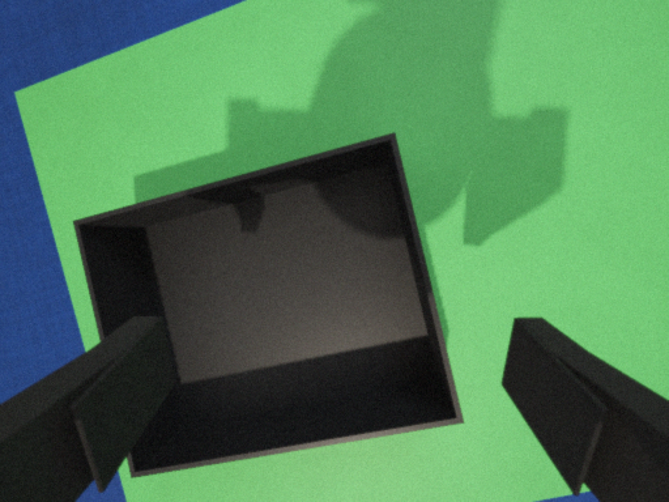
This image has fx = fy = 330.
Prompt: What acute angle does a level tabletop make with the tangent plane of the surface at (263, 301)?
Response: Roughly 0 degrees.

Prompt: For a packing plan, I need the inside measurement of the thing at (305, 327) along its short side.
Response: Roughly 4.4 inches.

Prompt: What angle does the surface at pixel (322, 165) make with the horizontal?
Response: Roughly 90 degrees.

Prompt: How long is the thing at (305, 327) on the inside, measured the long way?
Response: Roughly 5.5 inches.

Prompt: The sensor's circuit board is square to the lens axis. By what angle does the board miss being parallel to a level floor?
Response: Roughly 7 degrees.

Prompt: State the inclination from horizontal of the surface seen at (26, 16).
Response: Roughly 0 degrees.

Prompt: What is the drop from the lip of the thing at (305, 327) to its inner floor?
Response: Roughly 1.5 inches.

